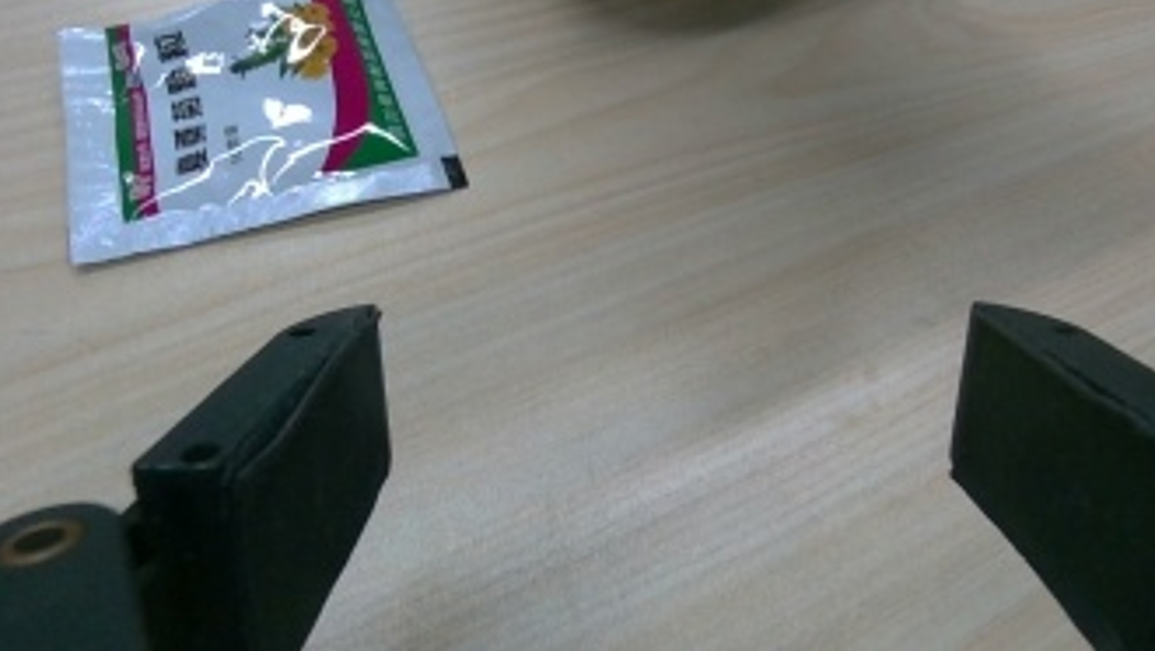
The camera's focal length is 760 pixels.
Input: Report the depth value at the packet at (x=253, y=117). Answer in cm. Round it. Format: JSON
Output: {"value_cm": 18}
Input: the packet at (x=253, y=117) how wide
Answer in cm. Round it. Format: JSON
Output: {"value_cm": 8}
